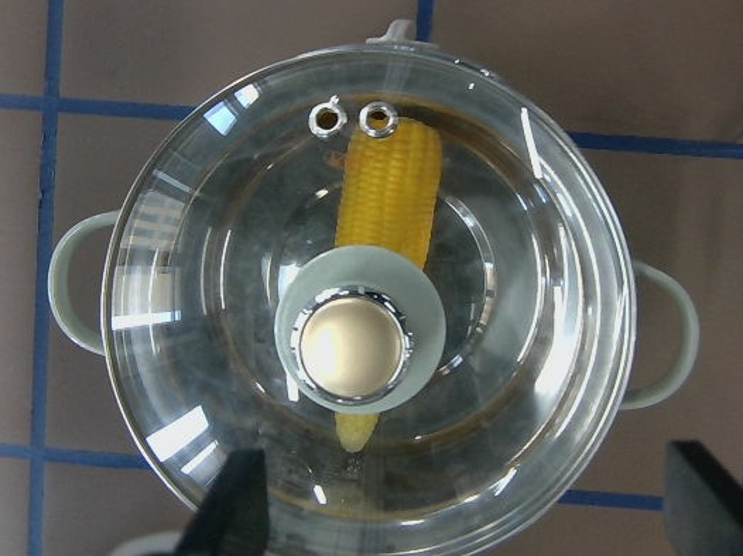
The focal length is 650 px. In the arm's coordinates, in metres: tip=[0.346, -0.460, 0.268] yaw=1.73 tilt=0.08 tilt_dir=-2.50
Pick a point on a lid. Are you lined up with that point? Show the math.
Lid: at (369, 260)
Where the gripper would land: (447, 305)
Error right in the picture: about -0.033 m
Error up in the picture: about 0.040 m
Picture right, in the arm's axes = (cos(yaw), sin(yaw)) = (cos(1.73), sin(1.73)) = (-0.159, 0.987)
Picture up, in the arm's axes = (-sin(yaw), cos(yaw)) = (-0.987, -0.159)
Move = error right * picture right + error up * picture up = -0.033 * (-0.159, 0.987) + 0.040 * (-0.987, -0.159) = (-0.034, -0.039) m
New position = tip + move = (0.346, -0.460) + (-0.034, -0.039) = (0.312, -0.499) m
Distance to move = sqrt((-0.034)^2 + (-0.039)^2) = 0.052 m
Lined up (within 0.02 m)? 0.052 >= 0.02, so no
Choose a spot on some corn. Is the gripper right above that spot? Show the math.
Corn: at (390, 182)
Where the gripper would land: (447, 305)
Error right in the picture: about -0.029 m
Error up in the picture: about 0.073 m
Picture right, in the arm's axes = (cos(yaw), sin(yaw)) = (cos(1.73), sin(1.73)) = (-0.159, 0.987)
Picture up, in the arm's axes = (-sin(yaw), cos(yaw)) = (-0.987, -0.159)
Move = error right * picture right + error up * picture up = -0.029 * (-0.159, 0.987) + 0.073 * (-0.987, -0.159) = (-0.067, -0.040) m
New position = tip + move = (0.346, -0.460) + (-0.067, -0.040) = (0.279, -0.500) m
Distance to move = sqrt((-0.067)^2 + (-0.040)^2) = 0.078 m
Lined up (within 0.02 m)? 0.078 >= 0.02, so no
